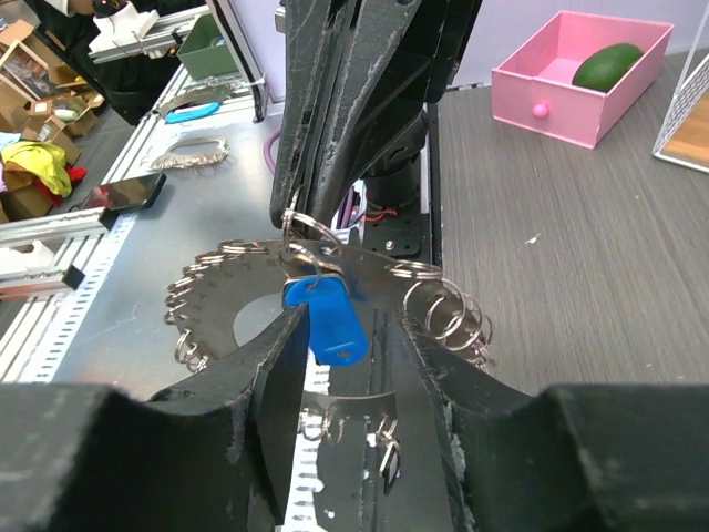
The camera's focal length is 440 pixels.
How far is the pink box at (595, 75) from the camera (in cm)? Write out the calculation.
True size ≈ 17.1 cm
Edges: (514, 52), (644, 90)
Size in pixels = √((644 - 514)² + (90 - 52)²) = 135 px
Distance = focal length · true size / size in pixels = 440 · 17.1 / 135 = 55.7 cm
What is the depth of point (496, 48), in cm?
68.8
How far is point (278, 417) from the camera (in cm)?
9.5
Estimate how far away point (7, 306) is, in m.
0.65
